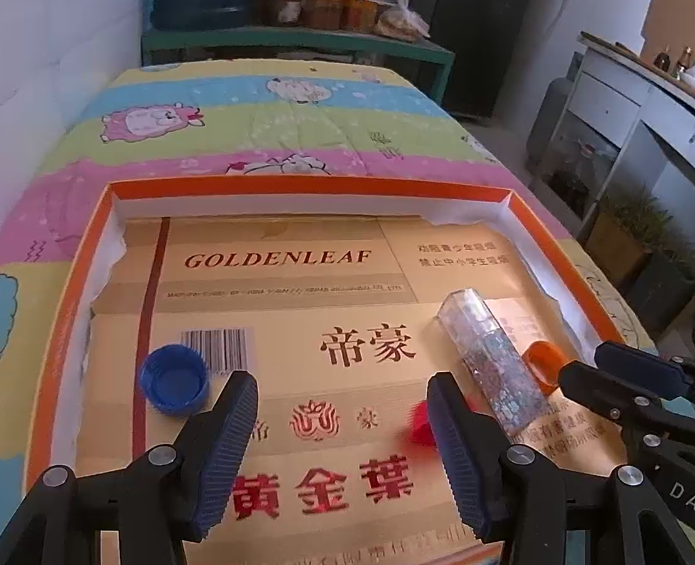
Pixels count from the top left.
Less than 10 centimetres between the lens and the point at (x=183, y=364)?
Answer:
Nope
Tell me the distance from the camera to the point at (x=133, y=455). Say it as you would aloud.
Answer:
Thirteen centimetres
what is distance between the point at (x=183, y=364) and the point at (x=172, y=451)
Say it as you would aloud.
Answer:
Eight centimetres
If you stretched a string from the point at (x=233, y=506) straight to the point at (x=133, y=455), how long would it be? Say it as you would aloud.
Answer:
Five centimetres
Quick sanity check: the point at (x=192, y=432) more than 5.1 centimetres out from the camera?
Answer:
Yep
